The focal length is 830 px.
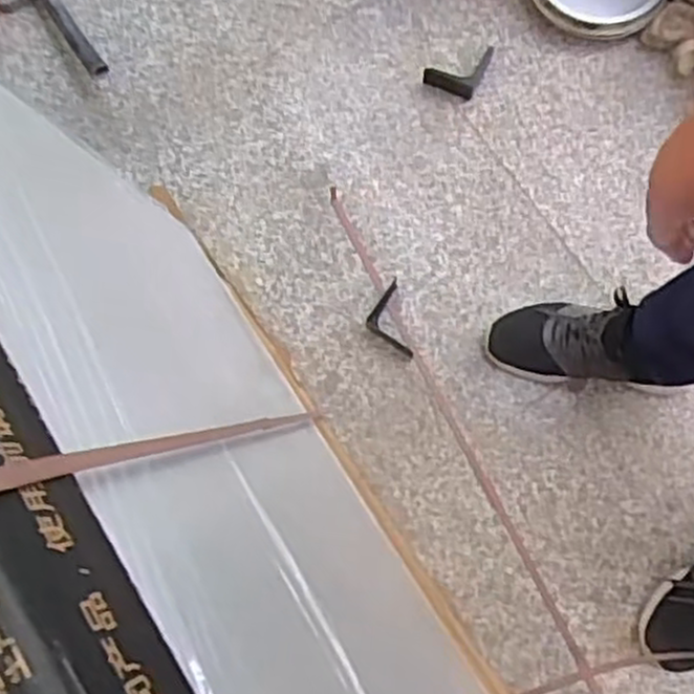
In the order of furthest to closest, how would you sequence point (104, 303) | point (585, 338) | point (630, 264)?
point (630, 264) > point (585, 338) > point (104, 303)

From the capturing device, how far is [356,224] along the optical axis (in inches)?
44.94

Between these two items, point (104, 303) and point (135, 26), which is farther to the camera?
point (135, 26)

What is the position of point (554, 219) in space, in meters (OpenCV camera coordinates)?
(0.287, -0.177, 1.137)

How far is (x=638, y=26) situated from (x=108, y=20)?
0.790m

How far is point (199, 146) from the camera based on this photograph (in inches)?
46.26

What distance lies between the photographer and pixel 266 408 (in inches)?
40.89

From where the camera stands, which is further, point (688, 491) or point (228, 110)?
point (228, 110)

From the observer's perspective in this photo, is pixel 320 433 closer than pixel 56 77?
Yes

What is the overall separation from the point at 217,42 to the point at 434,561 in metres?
0.809

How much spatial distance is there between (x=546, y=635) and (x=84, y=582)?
32.67 inches

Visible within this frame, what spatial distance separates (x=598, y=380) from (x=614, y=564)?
22.6 centimetres

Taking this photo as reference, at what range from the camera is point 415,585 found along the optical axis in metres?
1.017

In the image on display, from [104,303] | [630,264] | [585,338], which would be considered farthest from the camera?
[630,264]

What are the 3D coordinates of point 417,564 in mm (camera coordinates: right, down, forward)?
(86, 265, 1026)

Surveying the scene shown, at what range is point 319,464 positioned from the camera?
105.0 cm

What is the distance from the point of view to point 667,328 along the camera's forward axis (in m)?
0.885

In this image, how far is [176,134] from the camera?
1.185 meters

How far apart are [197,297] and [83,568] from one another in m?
0.731

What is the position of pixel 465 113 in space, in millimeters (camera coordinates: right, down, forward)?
(172, -338, 1181)

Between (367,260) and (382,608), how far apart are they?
1.473 feet

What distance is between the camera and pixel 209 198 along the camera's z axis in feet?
3.791

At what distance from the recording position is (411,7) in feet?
4.022
